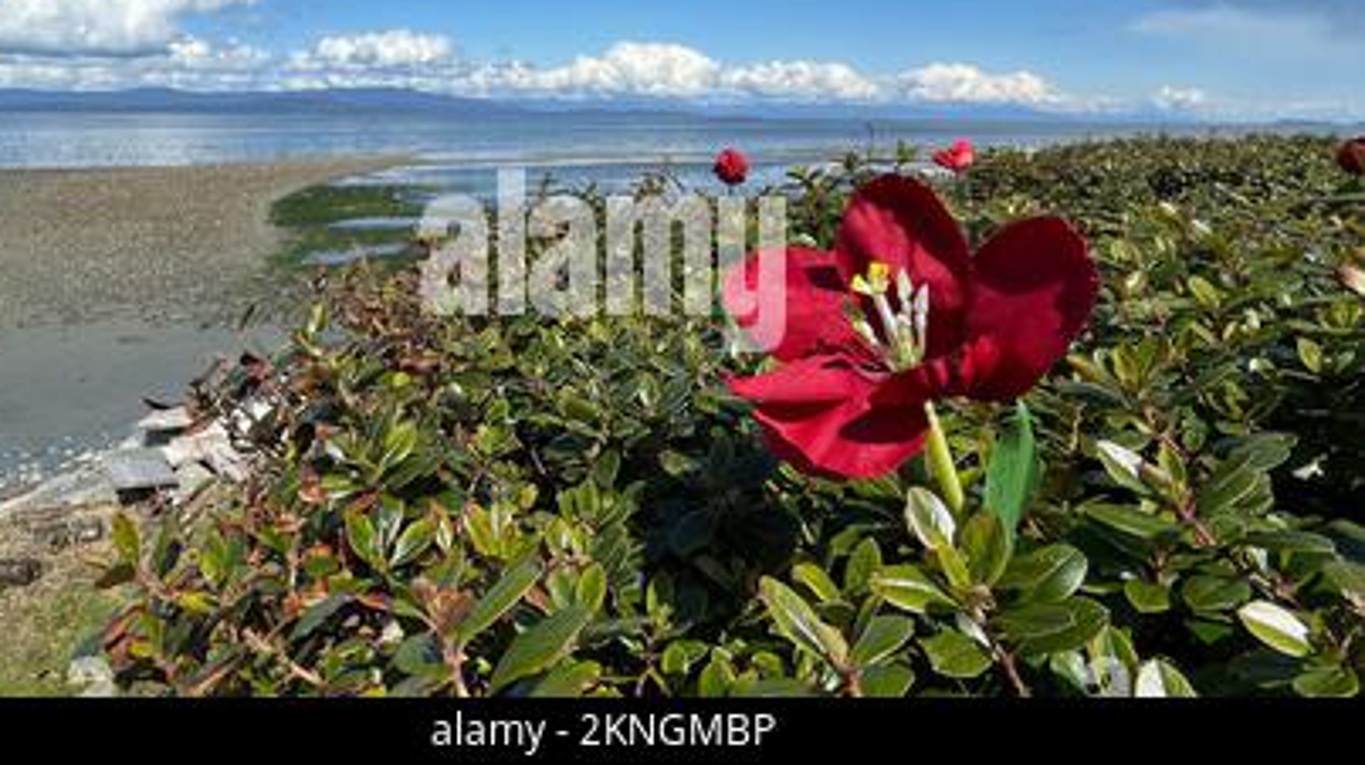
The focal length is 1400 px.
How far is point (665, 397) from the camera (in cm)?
54.7
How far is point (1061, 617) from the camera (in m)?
0.36
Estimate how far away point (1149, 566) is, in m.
0.41
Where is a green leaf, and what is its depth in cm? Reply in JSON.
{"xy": [1014, 472], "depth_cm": 37.0}
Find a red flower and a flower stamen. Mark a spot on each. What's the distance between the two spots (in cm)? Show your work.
Red flower: pixel (902, 326), depth ≈ 37.9 cm
Flower stamen: pixel (892, 316), depth ≈ 38.1 cm
Difference across the image ≈ 0.4 cm
Depth difference = 38.1 − 37.9 = 0.2 cm
Distance = √(difference across the image² + depth difference²) = √(0.4² + 0.2²) = 0.4 cm
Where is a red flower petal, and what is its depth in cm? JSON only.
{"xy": [831, 418], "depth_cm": 37.0}
